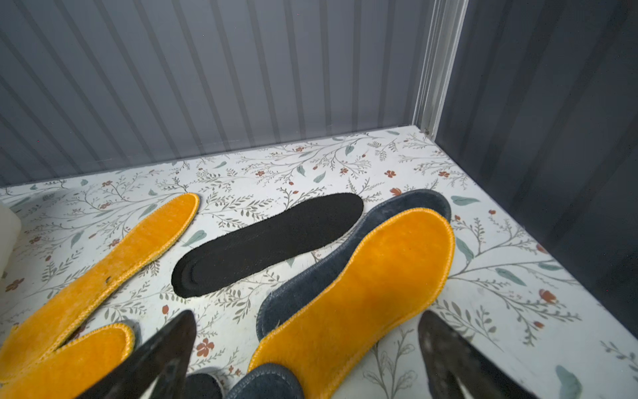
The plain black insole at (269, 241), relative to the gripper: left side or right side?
left

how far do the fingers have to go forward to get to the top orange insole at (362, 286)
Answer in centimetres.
8.7 cm

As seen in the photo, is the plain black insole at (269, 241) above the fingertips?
yes

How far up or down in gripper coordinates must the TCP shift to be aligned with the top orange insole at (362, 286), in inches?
down 2.9 in

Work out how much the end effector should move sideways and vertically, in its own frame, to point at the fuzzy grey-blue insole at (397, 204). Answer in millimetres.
right 111 mm, down 50 mm

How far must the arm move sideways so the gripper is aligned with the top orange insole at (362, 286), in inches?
right 1.9 in

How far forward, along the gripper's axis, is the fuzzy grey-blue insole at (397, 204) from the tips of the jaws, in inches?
7.5 in

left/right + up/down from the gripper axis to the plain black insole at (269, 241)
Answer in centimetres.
left 4.9 cm, down 7.6 cm

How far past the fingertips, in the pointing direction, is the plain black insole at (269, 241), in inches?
6.0 in

